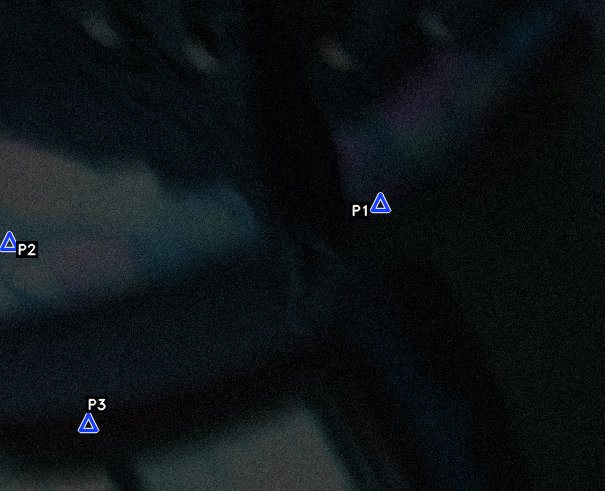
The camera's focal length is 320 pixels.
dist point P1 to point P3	0.806 metres
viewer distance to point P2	0.287 metres
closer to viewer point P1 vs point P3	point P3
